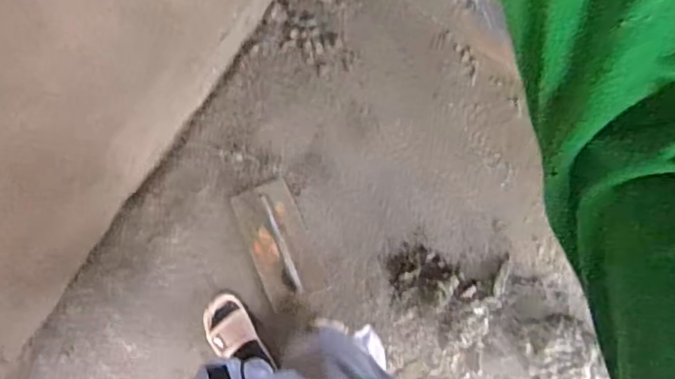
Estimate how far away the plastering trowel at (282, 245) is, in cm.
146.6
